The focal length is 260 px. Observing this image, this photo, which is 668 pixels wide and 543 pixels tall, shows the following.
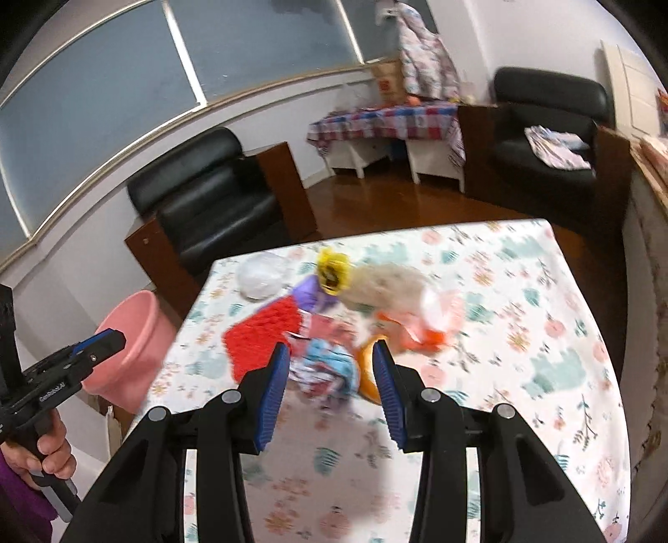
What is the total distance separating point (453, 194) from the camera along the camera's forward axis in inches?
53.23

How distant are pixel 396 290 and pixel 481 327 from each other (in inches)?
3.46

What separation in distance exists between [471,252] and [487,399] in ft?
0.58

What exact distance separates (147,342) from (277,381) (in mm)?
317

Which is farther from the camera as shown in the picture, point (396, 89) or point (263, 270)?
point (396, 89)

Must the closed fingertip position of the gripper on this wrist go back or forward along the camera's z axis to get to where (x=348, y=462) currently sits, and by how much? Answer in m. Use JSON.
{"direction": "forward", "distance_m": 0.025}

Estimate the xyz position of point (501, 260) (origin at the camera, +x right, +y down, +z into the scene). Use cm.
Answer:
(19.2, -2.7, 24.7)

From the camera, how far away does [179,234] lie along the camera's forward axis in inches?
45.84

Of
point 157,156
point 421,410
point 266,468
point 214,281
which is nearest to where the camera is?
point 421,410

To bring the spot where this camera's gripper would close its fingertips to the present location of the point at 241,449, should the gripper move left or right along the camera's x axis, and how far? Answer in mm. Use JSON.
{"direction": "left", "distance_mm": 29}

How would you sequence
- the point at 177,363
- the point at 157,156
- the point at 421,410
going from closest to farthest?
the point at 421,410 < the point at 177,363 < the point at 157,156

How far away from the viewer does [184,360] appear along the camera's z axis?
280 millimetres

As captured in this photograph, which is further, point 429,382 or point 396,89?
point 396,89

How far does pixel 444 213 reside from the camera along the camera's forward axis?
1227 millimetres

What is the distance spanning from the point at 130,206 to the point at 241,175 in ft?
2.76

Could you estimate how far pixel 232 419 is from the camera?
0.223ft

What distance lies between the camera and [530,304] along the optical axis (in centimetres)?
19.5

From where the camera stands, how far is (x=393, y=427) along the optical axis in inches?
2.90

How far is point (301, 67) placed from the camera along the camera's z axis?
5.089 ft

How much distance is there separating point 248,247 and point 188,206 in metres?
0.52

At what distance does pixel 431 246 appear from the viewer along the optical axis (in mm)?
295

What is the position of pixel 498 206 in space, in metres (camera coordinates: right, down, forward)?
(0.890, -0.412, 1.125)

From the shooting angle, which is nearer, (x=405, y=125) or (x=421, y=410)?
(x=421, y=410)

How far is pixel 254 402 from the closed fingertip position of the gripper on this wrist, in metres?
0.06

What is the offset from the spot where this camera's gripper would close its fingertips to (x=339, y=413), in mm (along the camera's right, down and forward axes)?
(5, 67, 59)

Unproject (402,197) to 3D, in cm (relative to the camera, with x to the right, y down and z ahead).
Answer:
(43.4, -53.6, 149.1)

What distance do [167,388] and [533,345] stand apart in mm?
395
